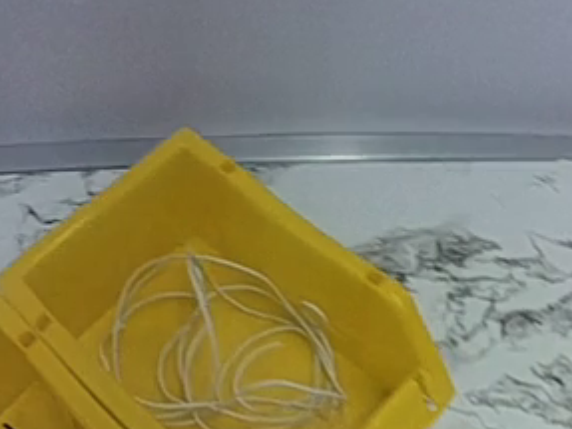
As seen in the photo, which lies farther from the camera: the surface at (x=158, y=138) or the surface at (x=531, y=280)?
surface at (x=158, y=138)
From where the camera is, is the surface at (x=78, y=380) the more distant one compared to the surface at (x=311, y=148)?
no
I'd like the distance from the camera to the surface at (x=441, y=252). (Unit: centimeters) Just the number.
38.5
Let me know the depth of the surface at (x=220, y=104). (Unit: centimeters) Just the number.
42.1
